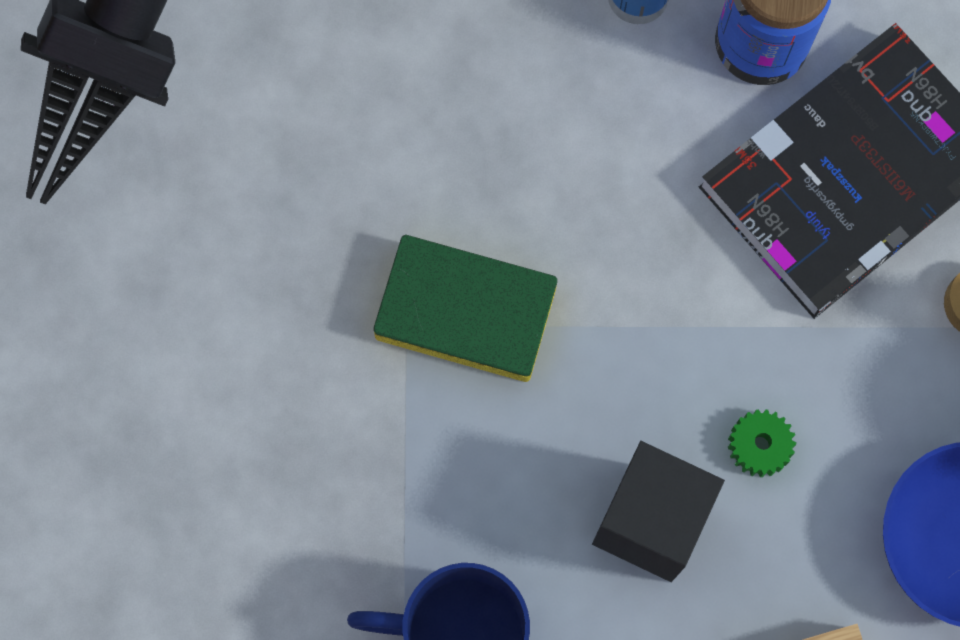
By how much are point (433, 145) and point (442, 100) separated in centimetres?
3.4

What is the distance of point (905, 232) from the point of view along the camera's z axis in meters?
1.392

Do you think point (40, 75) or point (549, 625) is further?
point (40, 75)

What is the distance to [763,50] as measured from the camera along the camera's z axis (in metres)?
1.374

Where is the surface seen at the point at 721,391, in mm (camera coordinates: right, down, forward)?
(164, 48, 1390)

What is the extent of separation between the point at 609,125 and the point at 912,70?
0.213m

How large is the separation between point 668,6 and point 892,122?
7.04 inches

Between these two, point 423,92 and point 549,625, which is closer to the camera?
point 549,625

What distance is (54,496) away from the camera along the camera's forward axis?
4.495 feet

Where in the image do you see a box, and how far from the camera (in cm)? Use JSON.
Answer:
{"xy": [658, 512], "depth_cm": 127.8}

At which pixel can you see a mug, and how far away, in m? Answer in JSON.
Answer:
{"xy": [455, 608], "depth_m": 1.350}

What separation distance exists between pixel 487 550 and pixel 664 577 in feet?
0.388

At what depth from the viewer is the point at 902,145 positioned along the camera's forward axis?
140.7cm

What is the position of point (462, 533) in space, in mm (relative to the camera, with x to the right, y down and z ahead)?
(-12, 142, 1366)

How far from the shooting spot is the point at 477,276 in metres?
1.382

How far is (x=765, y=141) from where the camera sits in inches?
55.37

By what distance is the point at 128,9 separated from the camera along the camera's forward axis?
3.889ft

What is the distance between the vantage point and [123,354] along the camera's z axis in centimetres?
139.3
